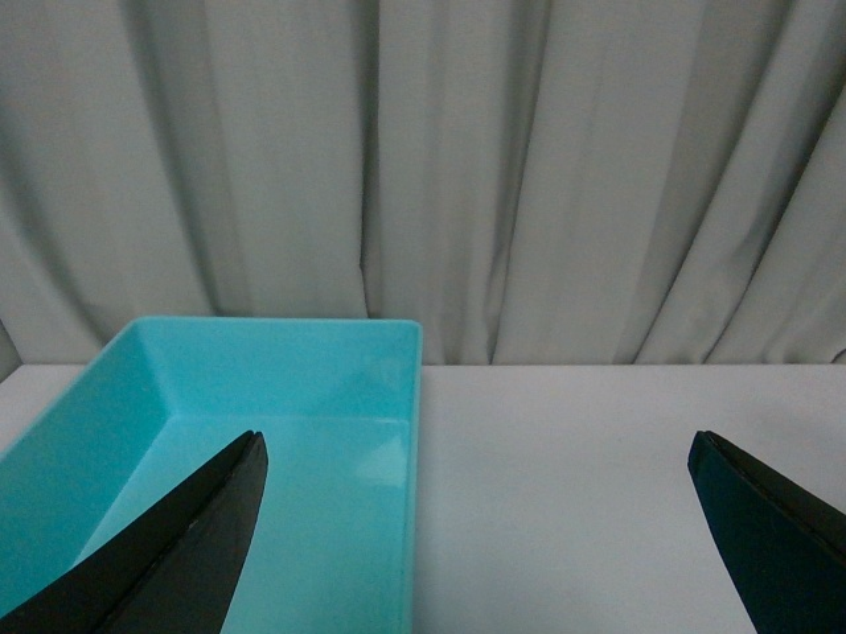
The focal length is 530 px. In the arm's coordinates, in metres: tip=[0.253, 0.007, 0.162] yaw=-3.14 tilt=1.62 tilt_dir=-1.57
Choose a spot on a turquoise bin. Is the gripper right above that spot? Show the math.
Turquoise bin: pixel (177, 386)
Spot straight below the gripper: below the picture
Error right in the picture ≈ -0.223 m
Error up in the picture ≈ 0.310 m
Picture right, in the arm's axes = (cos(yaw), sin(yaw)) = (cos(-3.14), sin(-3.14)) = (-1.000, -0.002)
Picture up, in the arm's axes = (-sin(yaw), cos(yaw)) = (0.002, -1.000)
Move = error right × picture right + error up × picture up = -0.223 × (-1.000, -0.002) + 0.310 × (0.002, -1.000) = (0.224, -0.310) m
New position = tip + move = (0.253, 0.007) + (0.224, -0.310) = (0.477, -0.303) m
Distance to move = √(0.224² + (-0.310)²) = 0.382 m
Lined up (within 0.02 m)? 0.382 ≥ 0.02, so no
